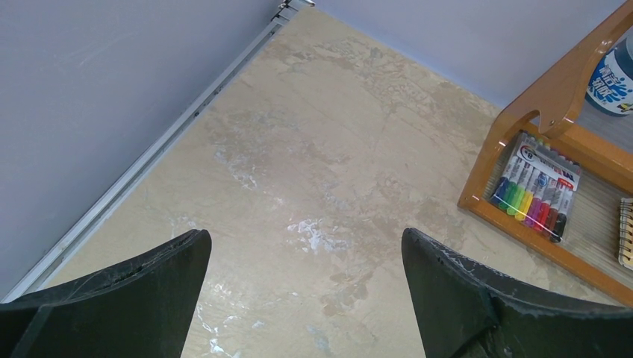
- required jaw opening for the marker pack: 10 centimeters.
- depth to the marker pack: 43 centimeters.
